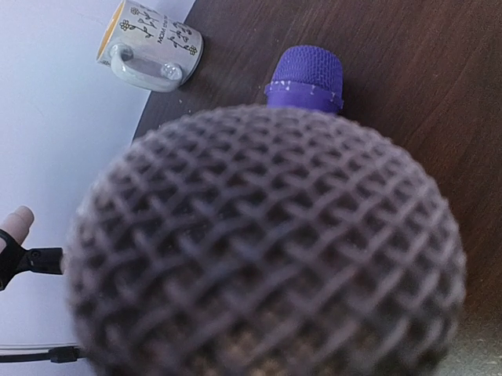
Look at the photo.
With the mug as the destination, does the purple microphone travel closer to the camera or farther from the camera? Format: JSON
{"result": "farther"}

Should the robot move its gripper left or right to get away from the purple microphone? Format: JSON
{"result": "left"}

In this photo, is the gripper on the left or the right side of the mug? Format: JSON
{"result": "right"}

